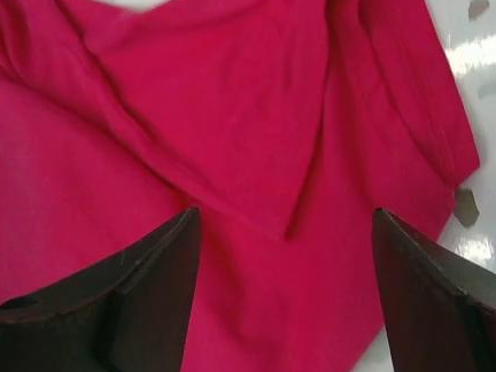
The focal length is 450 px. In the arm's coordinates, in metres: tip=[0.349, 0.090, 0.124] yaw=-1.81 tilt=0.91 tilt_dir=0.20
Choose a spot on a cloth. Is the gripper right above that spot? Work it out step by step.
Cloth: at (281, 100)
Going straight down, the gripper lands at: (378, 186)
Error right in the image ≈ -0.057 m
Error up in the image ≈ 0.046 m
Image right, in the arm's axes = (cos(yaw), sin(yaw)) = (cos(-1.81), sin(-1.81)) = (-0.237, -0.972)
Image up, in the arm's axes = (-sin(yaw), cos(yaw)) = (0.972, -0.237)
Move = error right * image right + error up * image up = -0.057 * (-0.237, -0.972) + 0.046 * (0.972, -0.237) = (0.058, 0.045) m
Goal = tip + move = (0.349, 0.090) + (0.058, 0.045) = (0.407, 0.135) m
Distance to move = sqrt(0.058^2 + 0.045^2) = 0.073 m
Lined up (within 0.02 m)? 0.073 >= 0.02, so no
